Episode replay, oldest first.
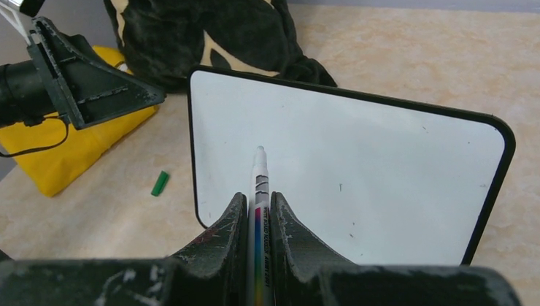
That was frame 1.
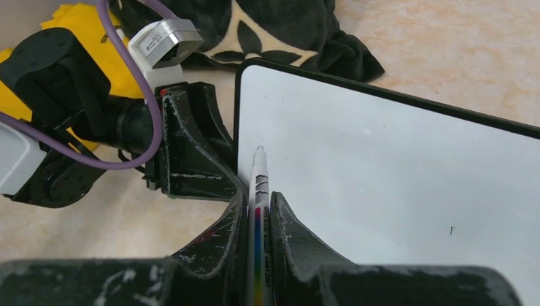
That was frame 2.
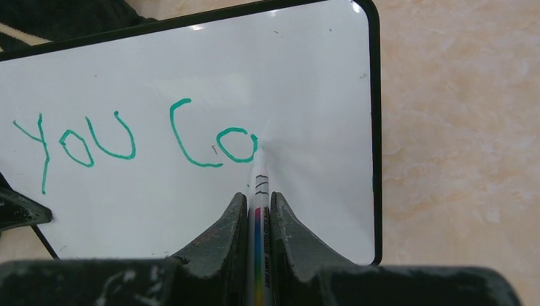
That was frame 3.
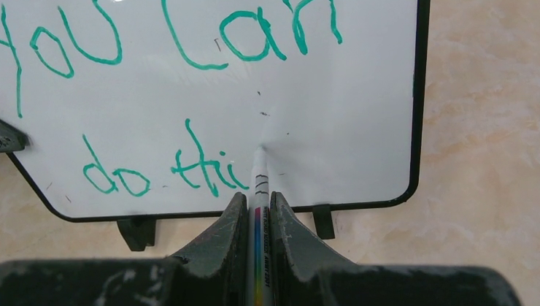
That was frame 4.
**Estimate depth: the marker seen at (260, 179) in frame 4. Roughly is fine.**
The marker seen at (260, 179) in frame 4 lies at roughly 0.16 meters from the camera.

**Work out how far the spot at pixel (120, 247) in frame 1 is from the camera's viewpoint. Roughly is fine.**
The spot at pixel (120, 247) in frame 1 lies at roughly 0.46 meters from the camera.

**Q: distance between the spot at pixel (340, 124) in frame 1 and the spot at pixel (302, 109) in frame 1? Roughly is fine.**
The Euclidean distance from the spot at pixel (340, 124) in frame 1 to the spot at pixel (302, 109) in frame 1 measures 0.04 meters.

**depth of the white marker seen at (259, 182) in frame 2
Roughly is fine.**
Looking through the camera, the white marker seen at (259, 182) in frame 2 is about 0.16 meters away.

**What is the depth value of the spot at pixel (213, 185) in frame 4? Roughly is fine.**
From the lens, the spot at pixel (213, 185) in frame 4 is about 0.23 meters away.

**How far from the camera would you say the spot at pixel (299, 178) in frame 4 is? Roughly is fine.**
The distance from the camera to the spot at pixel (299, 178) in frame 4 is 0.22 meters.

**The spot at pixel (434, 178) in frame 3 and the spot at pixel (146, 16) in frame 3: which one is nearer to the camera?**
Between the spot at pixel (434, 178) in frame 3 and the spot at pixel (146, 16) in frame 3, the one more in the foreground is the spot at pixel (434, 178) in frame 3.

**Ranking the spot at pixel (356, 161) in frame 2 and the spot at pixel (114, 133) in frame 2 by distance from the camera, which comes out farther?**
Comparing how far the spot at pixel (356, 161) in frame 2 and the spot at pixel (114, 133) in frame 2 are from the camera, the farther is the spot at pixel (114, 133) in frame 2.

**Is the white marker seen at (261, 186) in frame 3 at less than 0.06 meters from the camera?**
No.

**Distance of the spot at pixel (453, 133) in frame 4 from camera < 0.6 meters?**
Yes.

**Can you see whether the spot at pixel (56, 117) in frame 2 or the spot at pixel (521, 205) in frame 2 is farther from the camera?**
Seen from the camera, of the spot at pixel (56, 117) in frame 2 and the spot at pixel (521, 205) in frame 2 the further one is the spot at pixel (56, 117) in frame 2.

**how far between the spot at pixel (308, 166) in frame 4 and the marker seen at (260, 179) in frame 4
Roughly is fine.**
Going straight from the spot at pixel (308, 166) in frame 4 to the marker seen at (260, 179) in frame 4 covers 0.06 meters.

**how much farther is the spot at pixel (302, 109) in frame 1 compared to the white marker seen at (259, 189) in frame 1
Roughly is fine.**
Along the optical axis, the spot at pixel (302, 109) in frame 1 lies beyond the white marker seen at (259, 189) in frame 1 by 0.13 meters.

